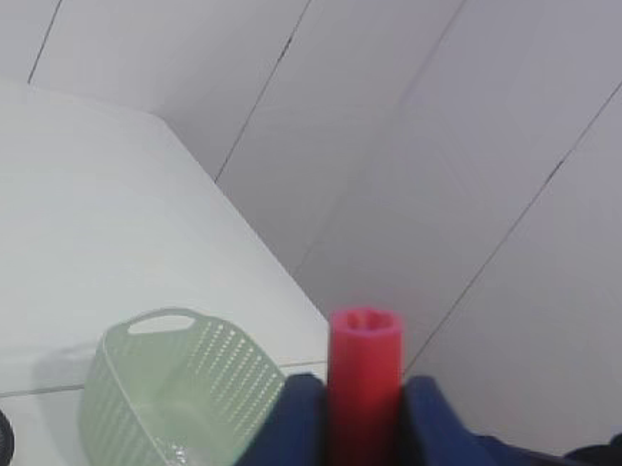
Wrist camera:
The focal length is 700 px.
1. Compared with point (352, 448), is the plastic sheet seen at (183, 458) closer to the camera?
Nope
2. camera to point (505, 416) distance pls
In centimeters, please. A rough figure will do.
136 cm from the camera.
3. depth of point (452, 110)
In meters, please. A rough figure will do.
1.46 m.
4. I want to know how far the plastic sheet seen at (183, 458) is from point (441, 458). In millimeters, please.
roughly 542 mm
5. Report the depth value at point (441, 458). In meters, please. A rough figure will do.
Point (441, 458) sits about 0.09 m away.
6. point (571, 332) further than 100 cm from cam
Yep
